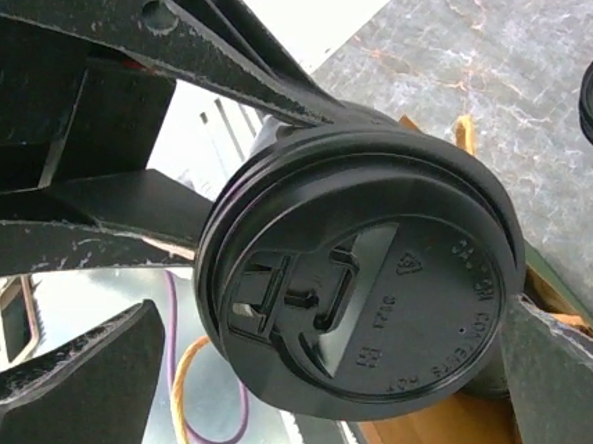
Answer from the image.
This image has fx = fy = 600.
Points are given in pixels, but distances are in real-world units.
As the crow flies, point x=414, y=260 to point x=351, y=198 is 2.6 centimetres.
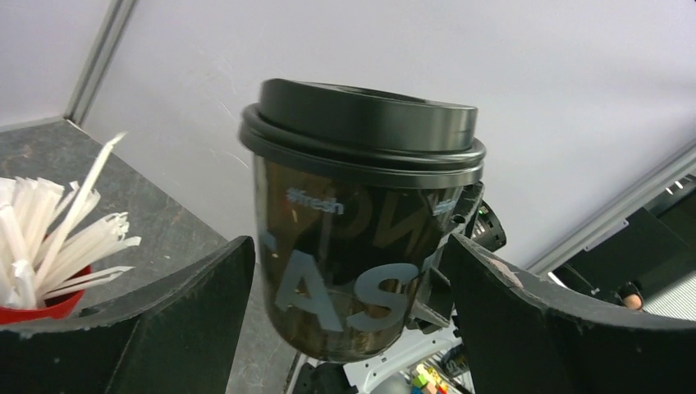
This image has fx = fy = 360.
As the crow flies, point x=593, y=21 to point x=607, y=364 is 76.5 centimetres.
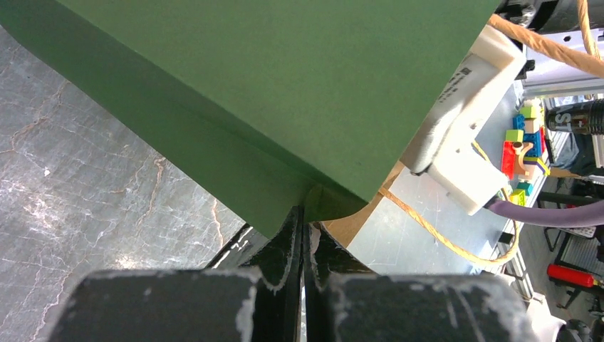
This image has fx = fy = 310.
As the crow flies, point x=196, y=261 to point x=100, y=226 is 9.5 centimetres.
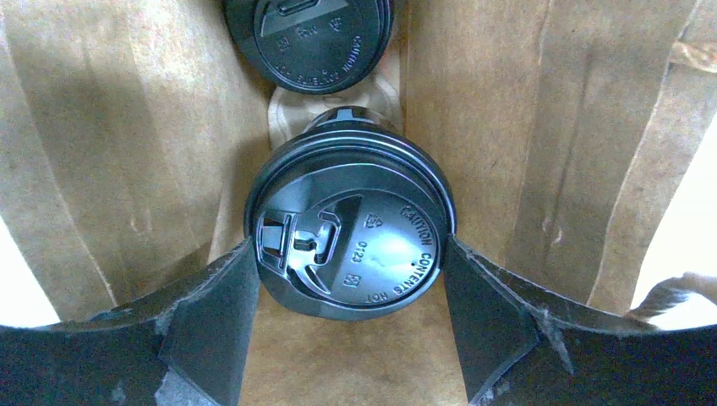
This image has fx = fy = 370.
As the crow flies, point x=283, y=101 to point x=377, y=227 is 14.9 centimetres.
